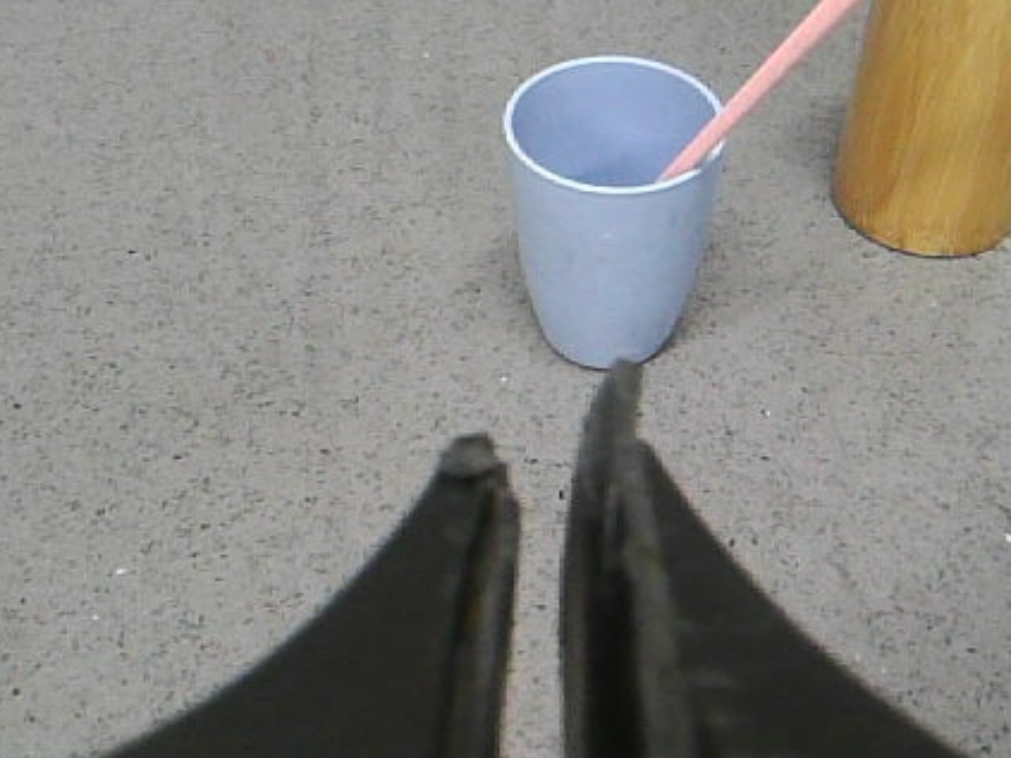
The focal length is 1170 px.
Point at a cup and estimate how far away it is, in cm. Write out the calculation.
Location: (610, 240)
Endpoints: (516, 216), (712, 206)
Size in pixels = sqrt((712 - 516)**2 + (216 - 206)**2) = 196 px
Actual size ~ 6.9 cm
Depth = focal length * actual size / size in pixels = 1170 * 6.9 / 196 = 41.2 cm
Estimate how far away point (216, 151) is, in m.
0.568
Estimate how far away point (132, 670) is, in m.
0.375
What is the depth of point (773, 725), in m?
0.070
